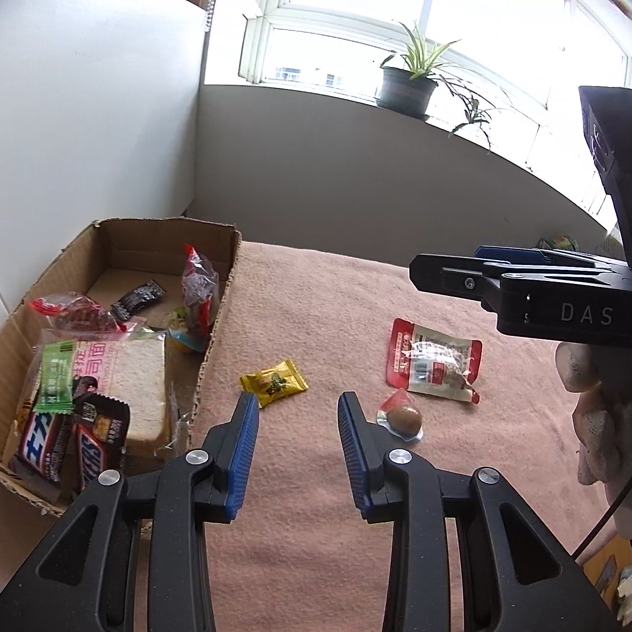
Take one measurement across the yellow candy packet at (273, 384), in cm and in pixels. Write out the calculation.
True size ~ 2.5 cm
Edges: (267, 368), (279, 399)
Apparent size = sqrt((279 - 267)**2 + (399 - 368)**2) = 33 px
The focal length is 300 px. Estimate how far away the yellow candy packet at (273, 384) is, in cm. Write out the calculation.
Distance = focal length * true size / apparent size = 300 * 2.5 / 33 = 22.7 cm
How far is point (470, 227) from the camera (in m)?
0.75
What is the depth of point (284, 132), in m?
0.60
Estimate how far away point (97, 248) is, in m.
0.26
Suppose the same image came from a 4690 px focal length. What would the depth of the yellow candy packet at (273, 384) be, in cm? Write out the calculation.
Distance = focal length * true size / apparent size = 4690 * 2.5 / 33 = 355.3 cm
